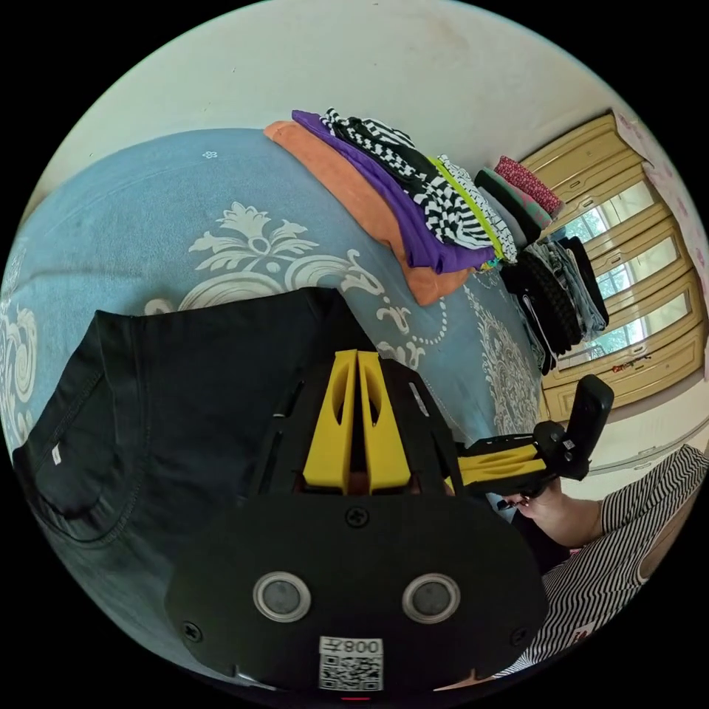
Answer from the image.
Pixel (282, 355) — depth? I'd estimate 0.160 m.
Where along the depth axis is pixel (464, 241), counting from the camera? It's about 0.248 m away.
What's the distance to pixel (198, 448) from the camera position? Approximately 0.108 m.
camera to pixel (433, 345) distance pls 0.290 m, roughly.
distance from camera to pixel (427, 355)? Pixel (427, 355) sits about 0.275 m away.
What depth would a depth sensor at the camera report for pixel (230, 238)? That's 0.165 m.
